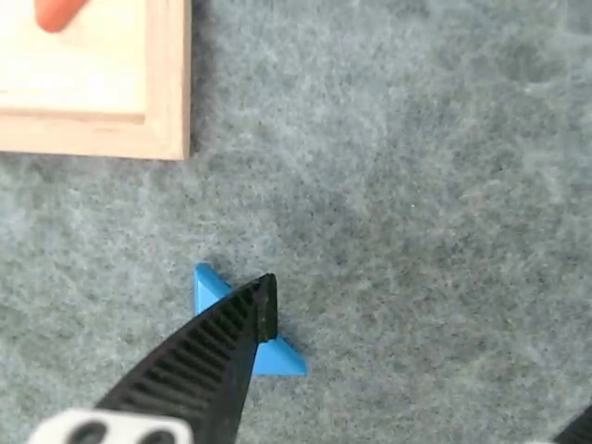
I want to know how far point x=143, y=291 is from the camera. Tell me briefly.
Looks like 141 mm.

Any idea how far point x=368, y=54 is from point x=508, y=157? Tell me briefly.
Around 56 mm.

Distance of point x=508, y=157 from the lens? Tell me briefly.
136 mm from the camera.

Camera-to-point x=212, y=159 range? Answer in a sentence.
The depth is 134 mm.

How far is point x=540, y=178 from me, looking through this camera? Tell me briefly.
Maybe 138 mm.

Compute the norm of the vector from point x=212, y=159 to point x=550, y=282. Tell me briefly.
Best guess: 122 mm.

